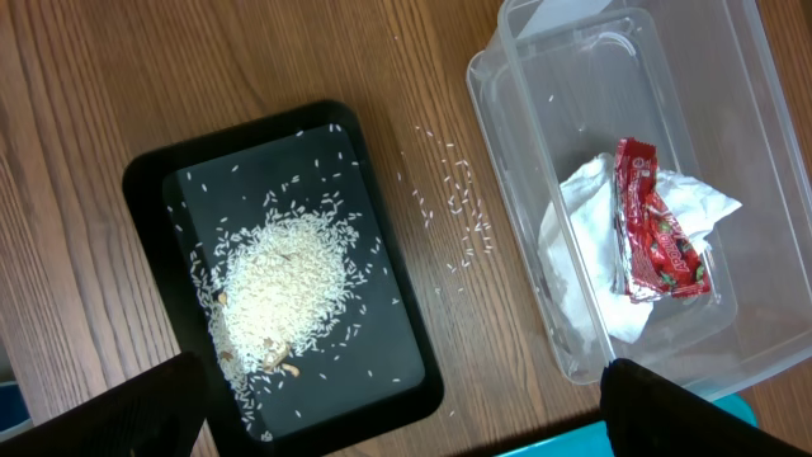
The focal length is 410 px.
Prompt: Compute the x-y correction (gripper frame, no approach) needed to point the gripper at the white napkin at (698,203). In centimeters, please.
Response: 24.5 cm to the right, then 5.9 cm down.

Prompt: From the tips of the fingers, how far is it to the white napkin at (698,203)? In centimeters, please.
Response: 35.4 cm.

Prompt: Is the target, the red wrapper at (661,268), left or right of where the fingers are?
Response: Right.

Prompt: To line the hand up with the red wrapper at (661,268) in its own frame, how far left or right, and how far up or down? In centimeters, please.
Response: 20.6 cm to the right, then 10.2 cm down.

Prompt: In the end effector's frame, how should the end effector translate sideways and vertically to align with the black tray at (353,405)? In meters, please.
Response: 0.049 m to the left, then 0.231 m down.

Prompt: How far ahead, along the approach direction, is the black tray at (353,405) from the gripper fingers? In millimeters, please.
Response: 191 mm.

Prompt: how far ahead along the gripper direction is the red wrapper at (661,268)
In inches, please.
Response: 8.4 in.

